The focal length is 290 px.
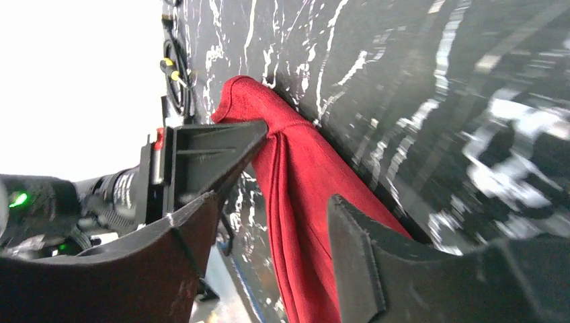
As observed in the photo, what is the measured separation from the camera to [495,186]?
0.400 feet

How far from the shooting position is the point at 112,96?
60.4 centimetres

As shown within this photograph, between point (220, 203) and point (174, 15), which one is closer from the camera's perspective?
point (220, 203)

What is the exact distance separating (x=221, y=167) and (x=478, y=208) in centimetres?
18.2

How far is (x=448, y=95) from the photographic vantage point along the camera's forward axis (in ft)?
0.426

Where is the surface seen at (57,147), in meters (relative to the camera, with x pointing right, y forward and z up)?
(-0.486, 0.614, 0.037)

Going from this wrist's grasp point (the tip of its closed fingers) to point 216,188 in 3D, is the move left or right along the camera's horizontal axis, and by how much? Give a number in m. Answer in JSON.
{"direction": "left", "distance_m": 0.049}

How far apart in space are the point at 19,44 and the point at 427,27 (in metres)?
0.616

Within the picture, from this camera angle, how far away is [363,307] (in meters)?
0.089

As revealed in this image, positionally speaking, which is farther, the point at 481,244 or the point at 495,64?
the point at 481,244

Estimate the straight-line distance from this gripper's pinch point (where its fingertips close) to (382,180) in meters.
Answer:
0.071

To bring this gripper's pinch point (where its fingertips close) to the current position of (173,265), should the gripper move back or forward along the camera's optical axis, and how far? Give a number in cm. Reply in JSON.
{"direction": "back", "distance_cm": 5.5}

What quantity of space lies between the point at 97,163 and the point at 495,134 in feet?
2.587

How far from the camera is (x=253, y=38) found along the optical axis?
10.42 inches

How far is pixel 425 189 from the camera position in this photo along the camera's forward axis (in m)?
0.150

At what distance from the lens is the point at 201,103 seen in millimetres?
440

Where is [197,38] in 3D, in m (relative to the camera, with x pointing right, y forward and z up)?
(-0.120, 0.393, 0.171)

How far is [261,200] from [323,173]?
150 mm

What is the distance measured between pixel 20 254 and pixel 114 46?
43.9 cm

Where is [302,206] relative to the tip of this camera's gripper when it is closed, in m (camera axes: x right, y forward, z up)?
(0.021, 0.079, -0.016)

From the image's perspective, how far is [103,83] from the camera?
0.577 metres

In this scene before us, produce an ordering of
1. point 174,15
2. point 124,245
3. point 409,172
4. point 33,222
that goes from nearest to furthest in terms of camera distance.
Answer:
point 124,245 → point 409,172 → point 33,222 → point 174,15

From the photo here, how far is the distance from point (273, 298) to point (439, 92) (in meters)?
0.321

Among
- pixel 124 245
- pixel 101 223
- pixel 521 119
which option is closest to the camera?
pixel 124 245

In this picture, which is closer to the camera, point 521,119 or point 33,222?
point 521,119

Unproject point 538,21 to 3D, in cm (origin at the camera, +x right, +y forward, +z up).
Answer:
(8.7, 9.9, 4.9)

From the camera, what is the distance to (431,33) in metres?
0.130
